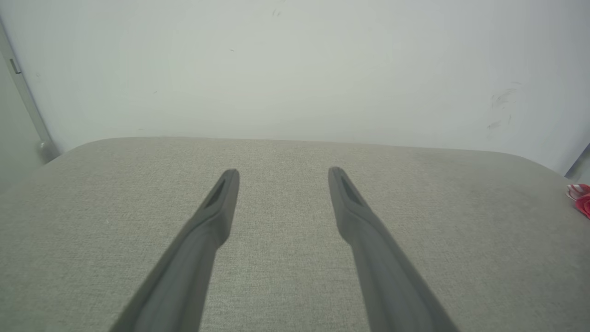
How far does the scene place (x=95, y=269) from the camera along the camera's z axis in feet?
0.674

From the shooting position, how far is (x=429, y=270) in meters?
0.237

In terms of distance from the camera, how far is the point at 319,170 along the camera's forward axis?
1.264 feet

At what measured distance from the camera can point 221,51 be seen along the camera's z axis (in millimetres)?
576

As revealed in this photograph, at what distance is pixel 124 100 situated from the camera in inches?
24.48

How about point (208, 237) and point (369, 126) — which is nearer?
point (208, 237)

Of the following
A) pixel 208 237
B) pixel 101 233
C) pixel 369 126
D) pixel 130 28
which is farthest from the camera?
pixel 369 126

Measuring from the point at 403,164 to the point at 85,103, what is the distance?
32.79 inches

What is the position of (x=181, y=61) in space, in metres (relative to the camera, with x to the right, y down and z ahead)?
(-0.289, -0.246, 0.581)

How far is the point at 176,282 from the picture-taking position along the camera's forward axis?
62 millimetres

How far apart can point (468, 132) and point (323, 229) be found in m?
0.733

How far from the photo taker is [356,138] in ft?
2.369

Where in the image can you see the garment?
(581,198)

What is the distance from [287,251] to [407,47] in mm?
613

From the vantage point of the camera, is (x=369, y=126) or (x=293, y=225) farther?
(x=369, y=126)

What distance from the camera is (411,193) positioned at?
0.350 meters

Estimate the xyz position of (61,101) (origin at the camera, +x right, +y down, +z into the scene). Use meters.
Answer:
(-0.653, -0.155, 0.613)

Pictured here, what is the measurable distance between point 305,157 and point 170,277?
37.3cm
